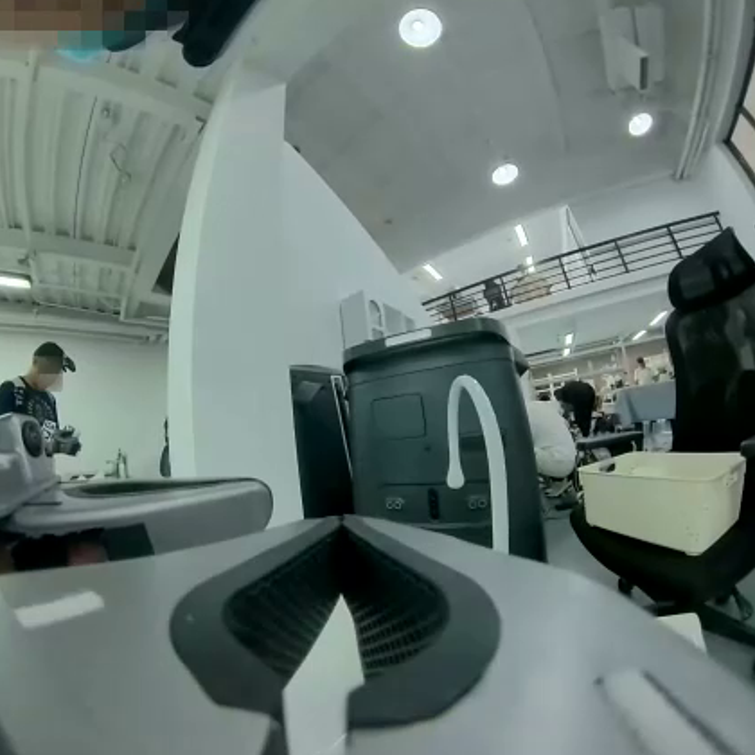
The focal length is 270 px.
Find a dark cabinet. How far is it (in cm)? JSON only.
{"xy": [437, 414], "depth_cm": 69.3}
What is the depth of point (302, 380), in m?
1.034
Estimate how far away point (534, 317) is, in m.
4.461
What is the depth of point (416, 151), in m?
3.518
